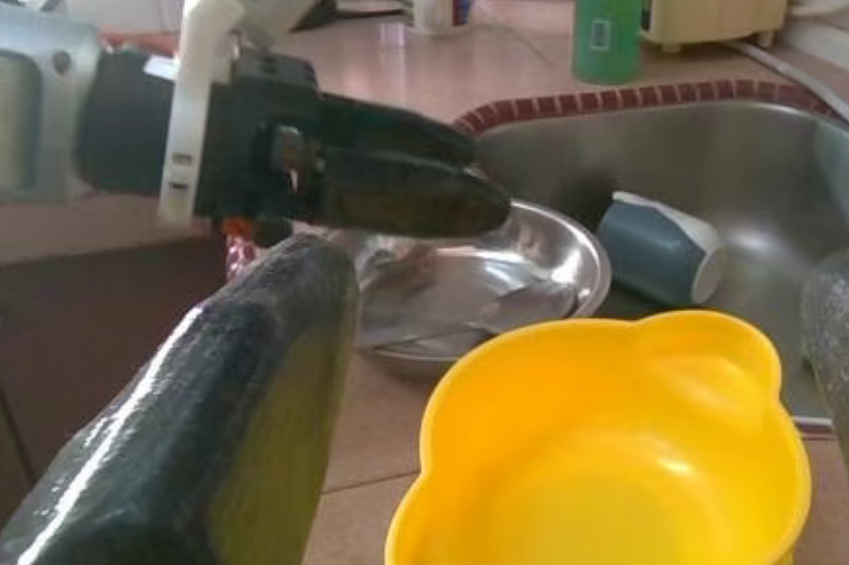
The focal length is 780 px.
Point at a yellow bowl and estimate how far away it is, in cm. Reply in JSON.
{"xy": [601, 517], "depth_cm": 24.8}
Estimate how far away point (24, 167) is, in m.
0.249
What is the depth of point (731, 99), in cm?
71.1
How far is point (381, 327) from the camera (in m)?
0.368
